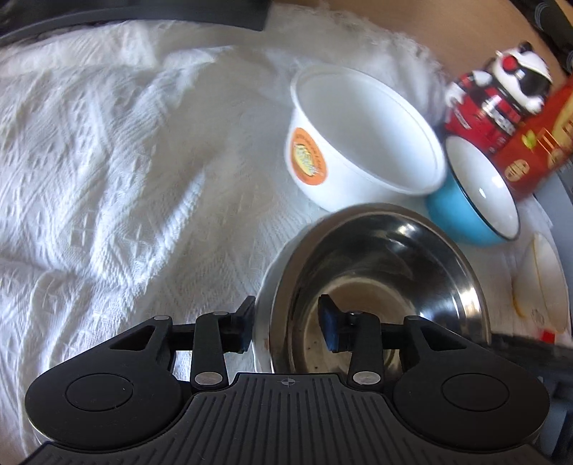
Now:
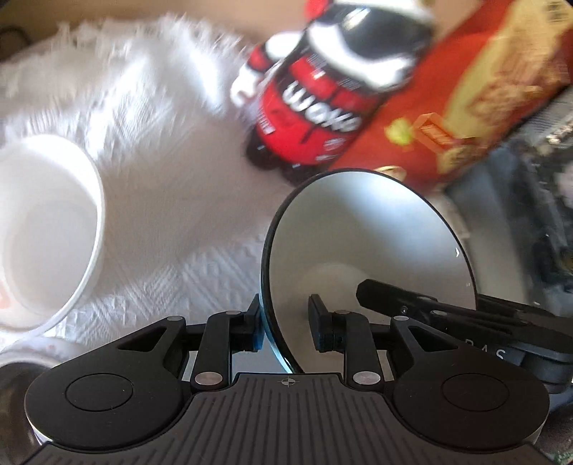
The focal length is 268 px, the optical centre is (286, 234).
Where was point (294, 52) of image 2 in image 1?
[489, 84]
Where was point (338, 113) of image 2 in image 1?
[509, 123]
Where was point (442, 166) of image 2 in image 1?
[549, 162]
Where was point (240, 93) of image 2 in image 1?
[452, 100]
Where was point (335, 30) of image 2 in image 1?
[514, 78]
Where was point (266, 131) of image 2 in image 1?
[464, 127]
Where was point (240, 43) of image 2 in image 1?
[439, 67]
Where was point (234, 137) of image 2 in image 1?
hidden
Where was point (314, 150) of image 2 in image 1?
[490, 144]
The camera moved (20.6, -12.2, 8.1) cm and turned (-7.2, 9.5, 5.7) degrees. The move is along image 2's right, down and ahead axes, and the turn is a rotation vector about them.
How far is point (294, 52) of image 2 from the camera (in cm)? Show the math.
Match in image 1: (489, 84)
Lens distortion: too large to triangulate
Estimated depth ≈ 17.0 cm
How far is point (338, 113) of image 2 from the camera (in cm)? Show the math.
Match in image 1: (509, 123)
Lens distortion: too large to triangulate
Estimated depth ≈ 19.2 cm
